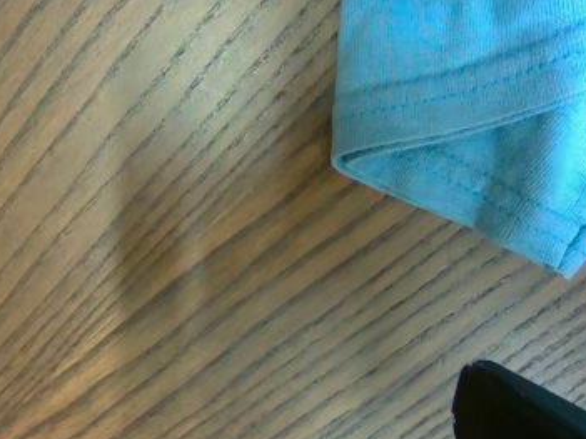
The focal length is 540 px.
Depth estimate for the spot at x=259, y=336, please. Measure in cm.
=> 17.3 centimetres
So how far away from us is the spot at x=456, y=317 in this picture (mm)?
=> 172 millimetres
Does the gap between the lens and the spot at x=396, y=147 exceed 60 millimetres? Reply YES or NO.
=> YES
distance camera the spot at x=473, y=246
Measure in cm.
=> 16.6 centimetres
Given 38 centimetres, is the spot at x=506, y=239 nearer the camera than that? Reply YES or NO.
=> YES
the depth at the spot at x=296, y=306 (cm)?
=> 17.1 centimetres
